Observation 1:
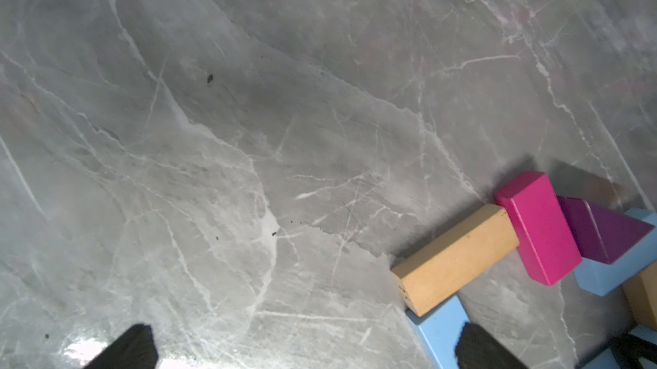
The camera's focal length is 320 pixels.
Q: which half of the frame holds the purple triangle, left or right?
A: right
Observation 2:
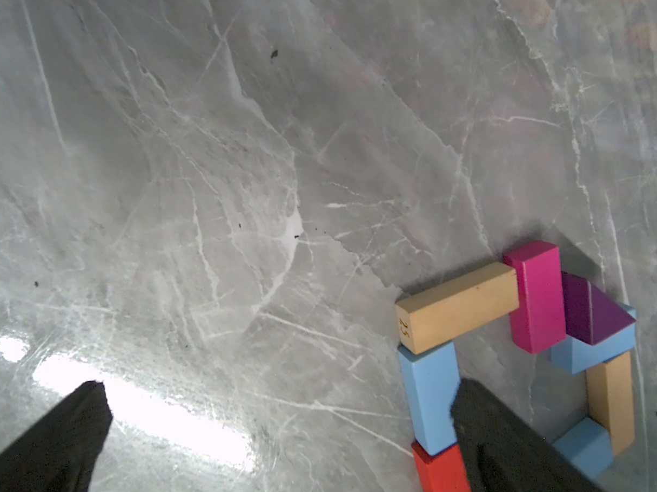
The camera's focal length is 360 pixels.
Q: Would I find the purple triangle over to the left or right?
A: right
